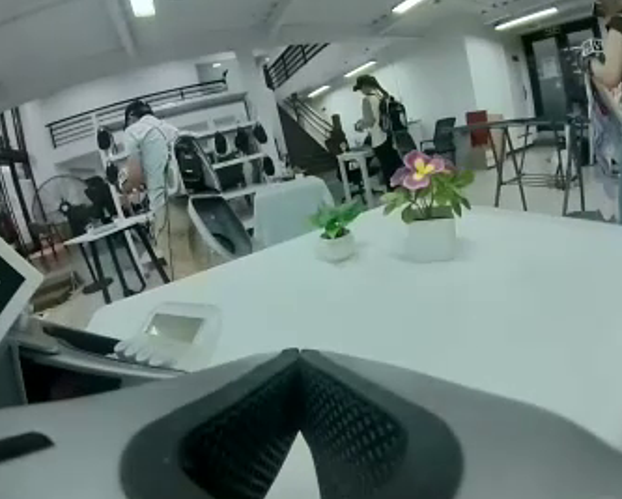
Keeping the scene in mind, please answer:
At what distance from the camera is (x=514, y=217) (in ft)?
1.477

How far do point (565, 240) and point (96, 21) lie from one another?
157.17 inches

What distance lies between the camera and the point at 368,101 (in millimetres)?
2800

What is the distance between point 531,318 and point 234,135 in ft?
11.973

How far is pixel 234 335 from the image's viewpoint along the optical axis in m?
0.341

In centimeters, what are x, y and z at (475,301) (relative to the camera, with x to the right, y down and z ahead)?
(18.0, 6.0, 28.8)

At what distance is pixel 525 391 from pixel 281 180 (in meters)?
3.538

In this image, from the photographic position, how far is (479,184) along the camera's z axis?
11.897 feet

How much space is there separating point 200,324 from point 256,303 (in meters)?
0.197

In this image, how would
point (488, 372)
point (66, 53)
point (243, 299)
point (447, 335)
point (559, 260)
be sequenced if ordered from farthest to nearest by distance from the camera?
1. point (66, 53)
2. point (243, 299)
3. point (559, 260)
4. point (447, 335)
5. point (488, 372)

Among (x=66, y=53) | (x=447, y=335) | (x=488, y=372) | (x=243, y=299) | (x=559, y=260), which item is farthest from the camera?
(x=66, y=53)

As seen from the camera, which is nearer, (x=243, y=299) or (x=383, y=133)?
(x=243, y=299)

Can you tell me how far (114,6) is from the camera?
1.653 meters

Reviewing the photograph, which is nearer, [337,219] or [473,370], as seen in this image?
[473,370]

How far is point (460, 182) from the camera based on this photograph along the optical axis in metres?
0.343

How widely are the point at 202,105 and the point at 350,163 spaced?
2.213 meters

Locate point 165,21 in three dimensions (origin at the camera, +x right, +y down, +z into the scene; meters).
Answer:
(-1.782, -2.729, 2.544)

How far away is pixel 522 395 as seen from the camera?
6.92 inches

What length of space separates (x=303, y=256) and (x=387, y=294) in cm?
21.1

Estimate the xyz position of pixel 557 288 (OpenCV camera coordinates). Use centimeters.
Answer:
(27.3, 5.0, 25.9)

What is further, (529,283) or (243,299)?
(243,299)

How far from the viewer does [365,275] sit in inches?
15.88

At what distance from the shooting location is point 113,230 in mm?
1957
